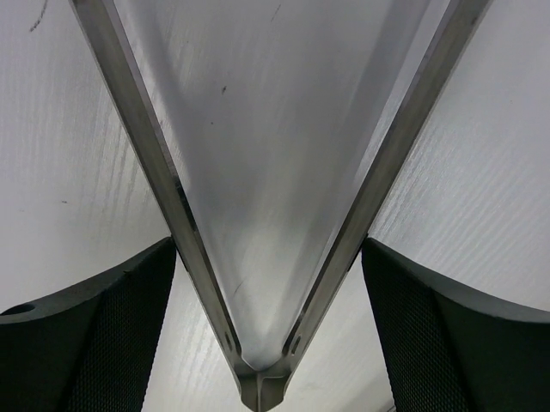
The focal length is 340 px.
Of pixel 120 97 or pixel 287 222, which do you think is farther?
pixel 287 222

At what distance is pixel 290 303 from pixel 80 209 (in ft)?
0.345

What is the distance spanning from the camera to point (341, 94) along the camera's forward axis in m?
0.121

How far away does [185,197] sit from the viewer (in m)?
0.140

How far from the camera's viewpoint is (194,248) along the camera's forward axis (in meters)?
0.150

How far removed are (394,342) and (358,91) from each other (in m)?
0.088

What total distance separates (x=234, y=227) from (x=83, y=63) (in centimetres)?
8.2

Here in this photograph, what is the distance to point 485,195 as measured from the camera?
5.49 inches

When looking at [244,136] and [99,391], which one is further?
[244,136]

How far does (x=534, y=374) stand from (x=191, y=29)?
0.126 m

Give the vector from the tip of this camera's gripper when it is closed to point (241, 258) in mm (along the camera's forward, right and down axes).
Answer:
(5, -13, 5)

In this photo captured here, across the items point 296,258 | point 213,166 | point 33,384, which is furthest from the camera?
point 296,258

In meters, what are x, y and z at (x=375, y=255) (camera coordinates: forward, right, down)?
(0.135, 0.040, 0.019)

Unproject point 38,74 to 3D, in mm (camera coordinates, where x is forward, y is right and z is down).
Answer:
(118, -84, -47)

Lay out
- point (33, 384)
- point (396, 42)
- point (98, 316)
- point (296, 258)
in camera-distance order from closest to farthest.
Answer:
point (33, 384) → point (98, 316) → point (396, 42) → point (296, 258)

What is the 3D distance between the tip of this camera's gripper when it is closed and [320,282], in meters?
0.032

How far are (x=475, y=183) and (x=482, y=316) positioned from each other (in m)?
0.086

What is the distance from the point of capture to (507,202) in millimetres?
141

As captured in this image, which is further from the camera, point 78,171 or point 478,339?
point 78,171

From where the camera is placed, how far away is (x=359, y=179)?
136 mm

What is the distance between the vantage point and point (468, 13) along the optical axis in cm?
10.9

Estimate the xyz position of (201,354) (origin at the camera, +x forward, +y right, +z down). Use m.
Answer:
(0.185, -0.041, 0.081)

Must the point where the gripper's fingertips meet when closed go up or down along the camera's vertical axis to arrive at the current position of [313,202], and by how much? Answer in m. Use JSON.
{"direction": "up", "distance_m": 0.021}

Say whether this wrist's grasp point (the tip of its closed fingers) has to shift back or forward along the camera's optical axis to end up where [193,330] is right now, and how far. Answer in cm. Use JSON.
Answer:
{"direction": "forward", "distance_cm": 2.7}

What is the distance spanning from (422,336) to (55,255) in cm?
15.6

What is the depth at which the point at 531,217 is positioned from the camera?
0.473 feet

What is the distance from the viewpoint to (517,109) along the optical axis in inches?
4.85
